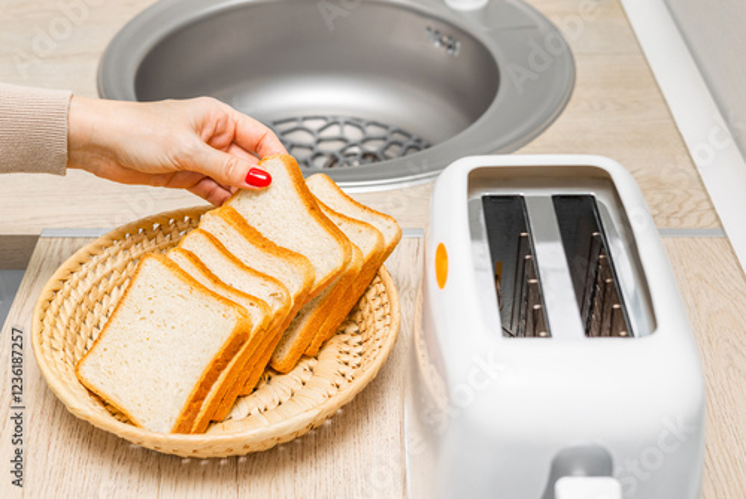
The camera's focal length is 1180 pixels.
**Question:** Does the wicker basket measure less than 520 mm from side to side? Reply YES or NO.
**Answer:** YES

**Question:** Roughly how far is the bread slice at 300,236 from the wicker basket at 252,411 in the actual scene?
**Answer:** I get 129 mm.

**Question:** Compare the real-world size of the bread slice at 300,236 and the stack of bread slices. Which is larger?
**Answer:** The stack of bread slices wins.

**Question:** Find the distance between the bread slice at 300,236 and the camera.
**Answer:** Estimated at 821 mm.

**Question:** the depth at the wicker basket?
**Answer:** Close to 766 mm.

